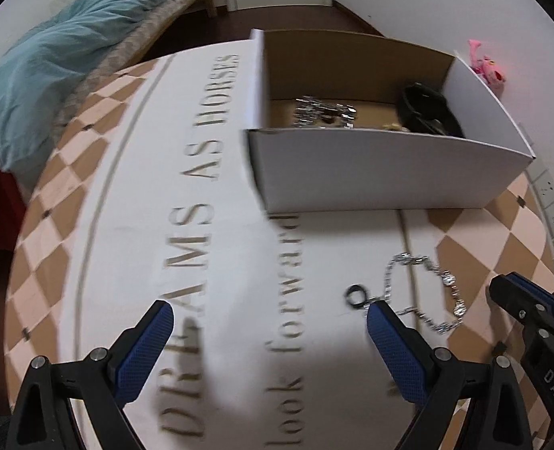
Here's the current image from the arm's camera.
Compute the depth of the surface at [119, 253] in camera coordinates. Use a full sentence.

The range from the camera to the surface at [119, 253] is 14.5cm.

Guess how far the white cardboard box at [379, 176] is from the lens. Use a full sentence.

The photo places the white cardboard box at [379, 176] at a depth of 11.7cm.

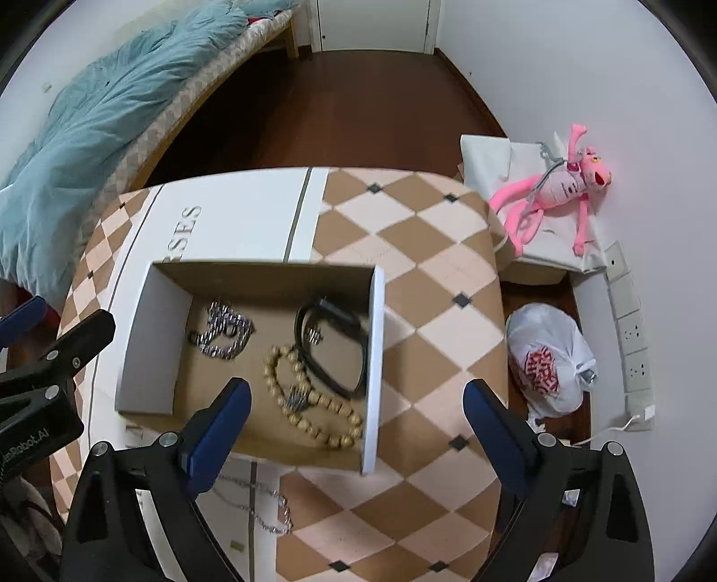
Compute the depth of the box at [374, 358] in camera coordinates. Use a full sentence.

The range from the camera to the box at [374, 358] is 14.4cm.

Guess how far the surface at [333, 119] is from the lens. Use a full sentence.

The photo places the surface at [333, 119] at a depth of 103.1cm.

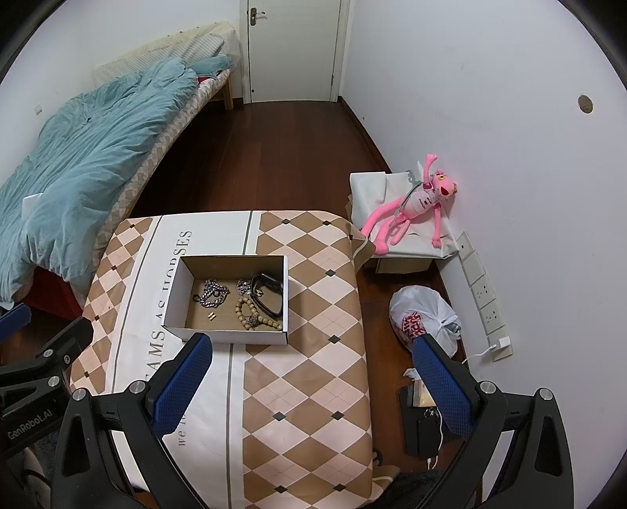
Compute the depth of the floor at [274, 156] in camera coordinates. Use a full sentence.

The range from the camera to the floor at [274, 156] is 140.3cm.

Guess how far the knotted plastic bag at [424, 319] is from the lens. Use a full sentence.

The photo places the knotted plastic bag at [424, 319] at a depth of 67.6cm.

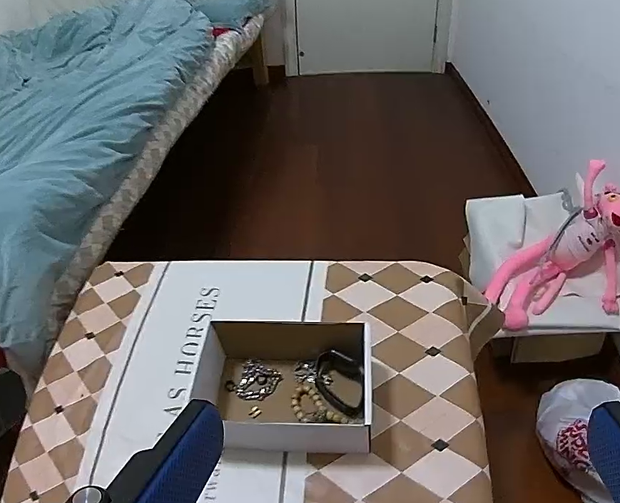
Compute the depth of the shallow cardboard box at [301, 436] in camera coordinates. Use a full sentence.

The range from the camera to the shallow cardboard box at [301, 436] is 39.3cm.

Guess how far the surface at [616, 211] is from the lens. Use a full sentence.

The photo places the surface at [616, 211] at a depth of 72.8cm.

